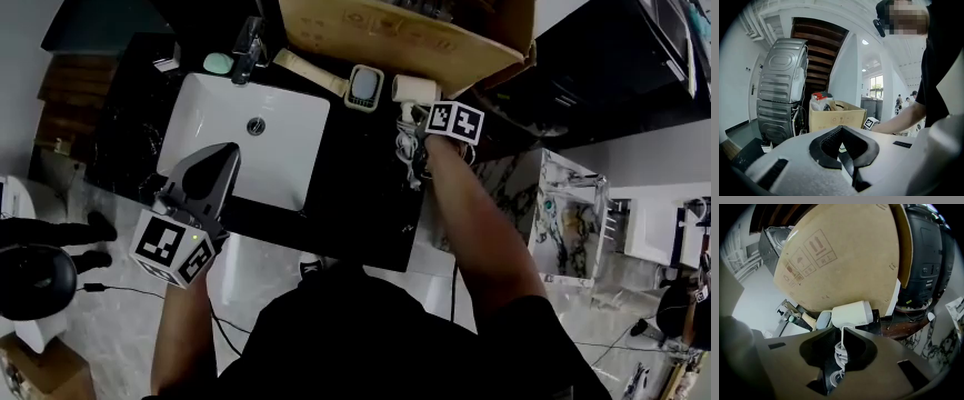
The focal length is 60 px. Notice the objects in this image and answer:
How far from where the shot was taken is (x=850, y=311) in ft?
0.502

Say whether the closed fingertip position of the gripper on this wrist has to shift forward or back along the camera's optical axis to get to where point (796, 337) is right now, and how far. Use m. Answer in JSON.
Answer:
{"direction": "back", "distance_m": 0.053}

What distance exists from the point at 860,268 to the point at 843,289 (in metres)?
0.079

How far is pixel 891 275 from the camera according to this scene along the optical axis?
11.0 centimetres

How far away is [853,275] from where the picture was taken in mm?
134

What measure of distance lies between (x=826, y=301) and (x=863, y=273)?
0.186 m

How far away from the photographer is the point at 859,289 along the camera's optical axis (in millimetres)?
167

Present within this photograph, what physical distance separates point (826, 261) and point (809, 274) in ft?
0.229

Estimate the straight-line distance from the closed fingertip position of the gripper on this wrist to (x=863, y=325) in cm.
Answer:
10.7

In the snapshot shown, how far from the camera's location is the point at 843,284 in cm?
16.2

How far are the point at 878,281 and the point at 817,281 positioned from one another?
17.1 centimetres

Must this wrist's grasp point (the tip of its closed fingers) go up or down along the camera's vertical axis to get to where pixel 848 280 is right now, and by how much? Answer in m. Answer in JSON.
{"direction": "up", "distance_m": 0.104}

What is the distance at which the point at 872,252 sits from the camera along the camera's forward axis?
0.085 meters

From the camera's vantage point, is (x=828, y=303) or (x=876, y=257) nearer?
(x=876, y=257)

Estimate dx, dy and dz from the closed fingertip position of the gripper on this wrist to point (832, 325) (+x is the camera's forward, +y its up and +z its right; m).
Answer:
(0.112, -0.053, -0.026)

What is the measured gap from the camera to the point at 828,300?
244 mm

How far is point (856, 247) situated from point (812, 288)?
183mm

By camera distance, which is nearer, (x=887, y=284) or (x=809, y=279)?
(x=887, y=284)

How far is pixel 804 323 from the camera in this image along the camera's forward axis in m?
0.318

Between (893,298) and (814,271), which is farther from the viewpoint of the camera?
(893,298)

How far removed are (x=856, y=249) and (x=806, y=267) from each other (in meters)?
0.128

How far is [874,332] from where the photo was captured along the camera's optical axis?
0.144 meters

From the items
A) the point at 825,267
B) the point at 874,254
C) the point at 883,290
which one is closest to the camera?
the point at 874,254

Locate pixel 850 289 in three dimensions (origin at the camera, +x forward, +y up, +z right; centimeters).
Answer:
(17.2, 3.1, 2.9)

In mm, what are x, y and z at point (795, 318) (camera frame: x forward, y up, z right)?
(411, -164, -388)

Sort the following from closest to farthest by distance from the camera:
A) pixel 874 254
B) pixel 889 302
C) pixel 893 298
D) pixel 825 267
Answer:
pixel 874 254 → pixel 825 267 → pixel 889 302 → pixel 893 298

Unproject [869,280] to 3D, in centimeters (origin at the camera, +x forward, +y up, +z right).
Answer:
(13.6, 5.0, 7.5)
